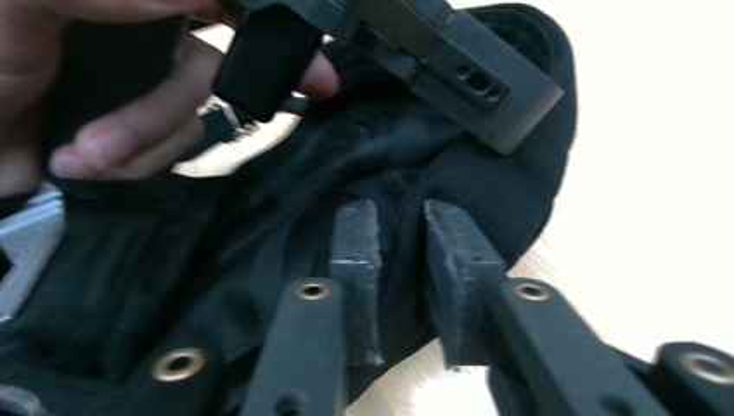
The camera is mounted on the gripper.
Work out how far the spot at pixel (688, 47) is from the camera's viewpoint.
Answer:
28.6 centimetres
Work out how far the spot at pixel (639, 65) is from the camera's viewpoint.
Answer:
27.6 centimetres
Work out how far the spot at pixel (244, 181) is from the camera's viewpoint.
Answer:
18.8 centimetres
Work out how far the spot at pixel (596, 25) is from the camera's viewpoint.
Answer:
31.7 centimetres
